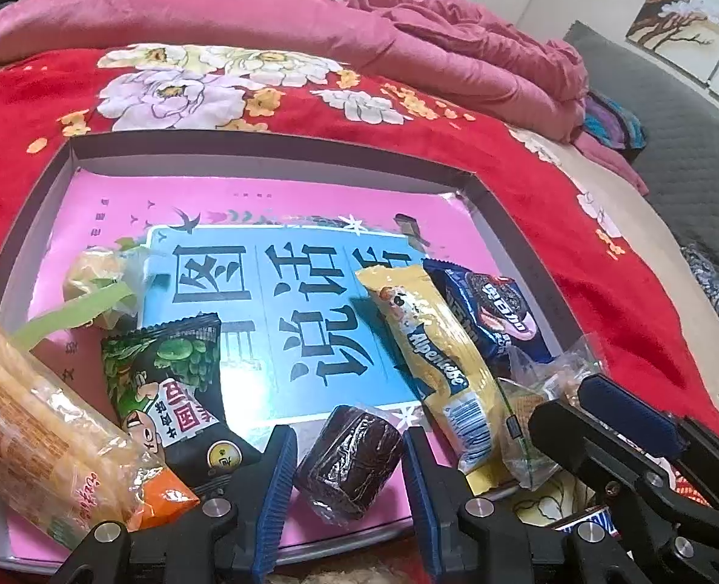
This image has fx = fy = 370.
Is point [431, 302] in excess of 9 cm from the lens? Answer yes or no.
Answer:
yes
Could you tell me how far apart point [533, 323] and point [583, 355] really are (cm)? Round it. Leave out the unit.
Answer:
4
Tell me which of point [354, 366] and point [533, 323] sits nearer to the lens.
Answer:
point [354, 366]
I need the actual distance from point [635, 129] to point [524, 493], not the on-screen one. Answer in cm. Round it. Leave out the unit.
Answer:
166
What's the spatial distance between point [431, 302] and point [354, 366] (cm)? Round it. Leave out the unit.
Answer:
5
